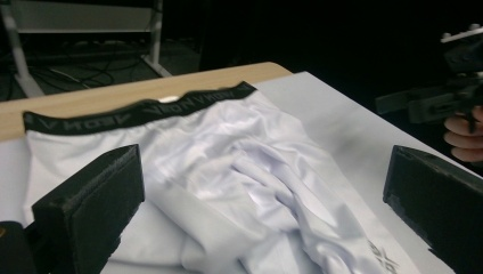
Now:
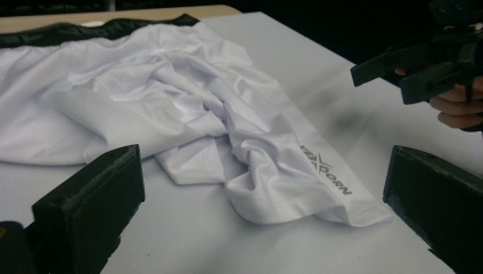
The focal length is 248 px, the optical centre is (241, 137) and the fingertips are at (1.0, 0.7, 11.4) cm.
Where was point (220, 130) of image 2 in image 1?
[293, 226]
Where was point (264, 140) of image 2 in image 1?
[340, 246]
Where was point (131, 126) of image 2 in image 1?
[223, 232]
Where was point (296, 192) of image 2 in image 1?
out of view
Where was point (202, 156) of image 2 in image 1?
[277, 254]
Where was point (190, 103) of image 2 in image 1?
[264, 194]
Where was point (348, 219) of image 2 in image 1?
out of view
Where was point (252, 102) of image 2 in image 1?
[314, 187]
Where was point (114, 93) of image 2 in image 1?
[200, 187]
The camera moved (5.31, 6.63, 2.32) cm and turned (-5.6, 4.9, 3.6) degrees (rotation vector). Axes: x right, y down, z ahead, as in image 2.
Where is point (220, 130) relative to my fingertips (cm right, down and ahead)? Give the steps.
Same point in image 1: (293, 226)
Lens distortion: small
Without the rotation = (293, 226) rotated by (5.6, -4.9, -3.6) degrees = (275, 196)
Shift in y = 196 − 130 = 66 px
Pixels from centre = 196 − 137 = 59 px
Depth = (focal length × move down − pixels from centre × move ahead) / shift = (248 × 6.63 − 59 × 2.32) / 66 = (1644.24 − 136.88) / 66 = 1507.36 / 66 = 22.8 cm
Right of the camera = (x − centre x) × depth / focal length = (220 − 241) × 22.8 / 248 = -1.9 cm
Down from the camera = (y − centre y) × depth / focal length = (130 − 137) × 22.8 / 248 = -0.6 cm
Offset = (right, down, depth) − fingertips = (-1.9, -0.6, 22.8) − (1.0, 0.7, 11.4) = (-2.9, -1.3, 11.4) cm
Between the fingers? no
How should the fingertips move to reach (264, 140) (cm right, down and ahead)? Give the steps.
Same point in image 1: (340, 246)
Lens distortion: small
Without the rotation = (340, 246) rotated by (5.6, -4.9, -3.6) degrees = (319, 210)
Shift in y = 210 − 140 = 70 px
Pixels from centre = 210 − 137 = 73 px
Depth = (focal length × move down − pixels from centre × move ahead) / shift = (248 × 6.63 − 73 × 2.32) / 70 = (1644.24 − 169.36) / 70 = 1474.88 / 70 = 21.1 cm
Right of the camera = (x − centre x) × depth / focal length = (264 − 241) × 21.1 / 248 = 2.0 cm
Down from the camera = (y − centre y) × depth / focal length = (140 − 137) × 21.1 / 248 = 0.3 cm
Offset = (right, down, depth) − fingertips = (2.0, 0.3, 21.1) − (1.0, 0.7, 11.4) = (1.0, -0.4, 9.7) cm
Between the fingers? no
